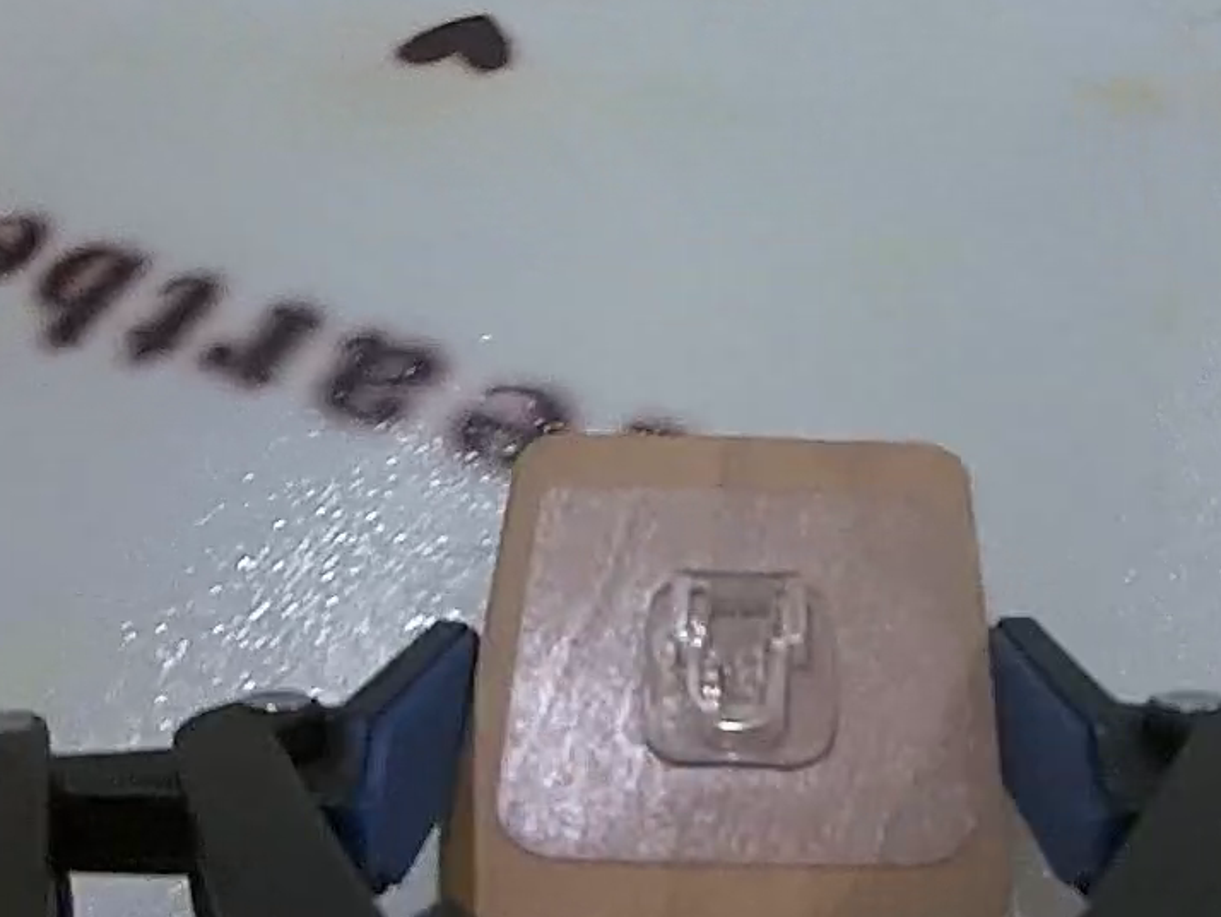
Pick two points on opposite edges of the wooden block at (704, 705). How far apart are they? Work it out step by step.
Physical size: about 5.1 cm
Opposite edges: (476, 697), (990, 715)
Apparent size = sqrt((990 - 476)^2 + (715 - 697)^2) = 514 px
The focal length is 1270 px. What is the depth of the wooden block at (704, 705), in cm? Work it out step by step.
Distance from the camera = focal length * physical size / apparent size = 1270 * 5.1 / 514 = 12.6 cm
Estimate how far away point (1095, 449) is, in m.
0.206
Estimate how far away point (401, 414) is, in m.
0.205
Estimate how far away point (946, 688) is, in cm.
12.3
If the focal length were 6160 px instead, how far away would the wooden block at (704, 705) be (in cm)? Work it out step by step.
Distance from the camera = focal length * physical size / apparent size = 6160 * 5.1 / 514 = 61.1 cm
